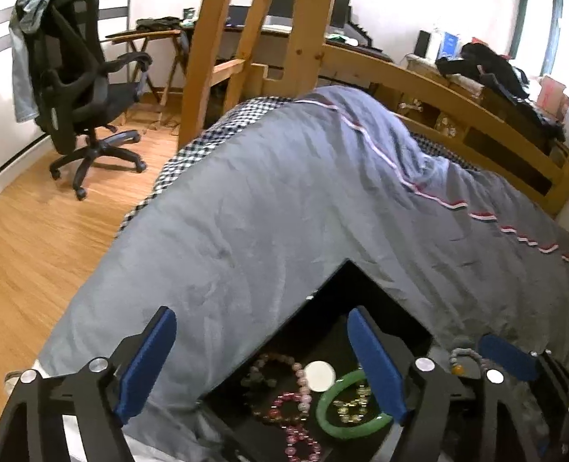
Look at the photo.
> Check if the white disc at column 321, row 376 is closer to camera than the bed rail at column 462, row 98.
yes
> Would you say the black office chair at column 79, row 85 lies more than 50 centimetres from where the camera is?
yes
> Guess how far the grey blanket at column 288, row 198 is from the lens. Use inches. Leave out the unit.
12.3
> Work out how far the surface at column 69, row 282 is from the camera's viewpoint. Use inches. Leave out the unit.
29.6
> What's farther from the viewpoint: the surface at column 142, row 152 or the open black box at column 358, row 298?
surface at column 142, row 152
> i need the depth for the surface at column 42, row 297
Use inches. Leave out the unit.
26.4
